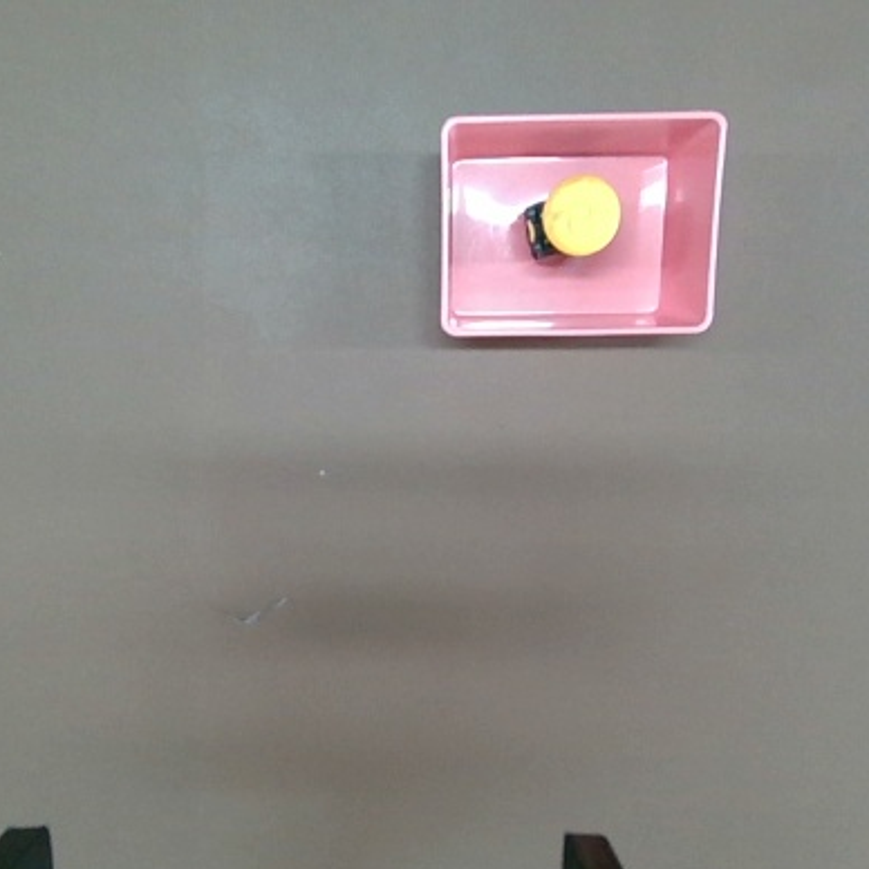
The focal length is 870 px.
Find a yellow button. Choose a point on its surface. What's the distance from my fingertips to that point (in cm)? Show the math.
Where the fingertips would meet: pixel (315, 856), depth ~ 16.4 cm
Yellow button: pixel (583, 207), depth ~ 43.4 cm
Forward = object depth - fingertip depth = 43.4 - 16.4 = 27.0 cm
Right of the fingertips ~ 11.6 cm
Down from the fingertips ~ -22.7 cm
Distance = sqrt(forward**2 + right**2 + down**2) = sqrt(27.0**2 + 11.6**2 + (-22.7)**2) = 37.1 cm
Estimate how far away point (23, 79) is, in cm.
49.6
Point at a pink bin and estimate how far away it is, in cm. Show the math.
Pixel: (648, 285)
Edges: (445, 226), (718, 223)
Size in pixels = sqrt((718 - 445)**2 + (226 - 223)**2) = 273 px
Physical size ~ 15.2 cm
Distance from the camera = focal length * physical size / size in pixels = 870 * 15.2 / 273 = 48.4 cm
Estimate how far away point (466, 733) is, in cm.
59.6
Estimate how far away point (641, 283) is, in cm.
51.7
